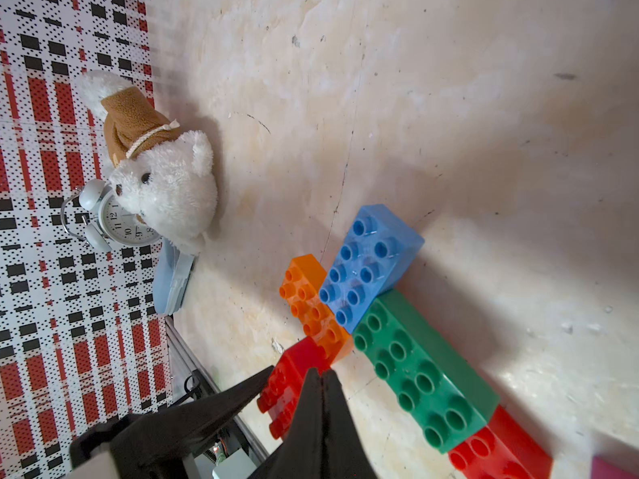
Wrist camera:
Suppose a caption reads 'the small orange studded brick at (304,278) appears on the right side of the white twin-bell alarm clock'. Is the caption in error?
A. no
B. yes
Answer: A
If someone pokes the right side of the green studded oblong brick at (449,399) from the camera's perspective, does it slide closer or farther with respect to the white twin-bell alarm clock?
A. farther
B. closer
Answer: B
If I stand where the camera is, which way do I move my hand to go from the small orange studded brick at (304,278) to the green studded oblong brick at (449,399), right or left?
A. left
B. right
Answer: B
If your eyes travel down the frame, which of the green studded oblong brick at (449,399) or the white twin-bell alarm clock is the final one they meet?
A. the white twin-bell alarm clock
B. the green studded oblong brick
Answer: B
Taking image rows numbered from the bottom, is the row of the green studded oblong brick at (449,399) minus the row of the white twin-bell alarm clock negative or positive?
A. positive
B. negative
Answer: B
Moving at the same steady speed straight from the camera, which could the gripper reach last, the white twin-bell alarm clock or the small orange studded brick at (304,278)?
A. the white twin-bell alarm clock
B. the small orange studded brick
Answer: A
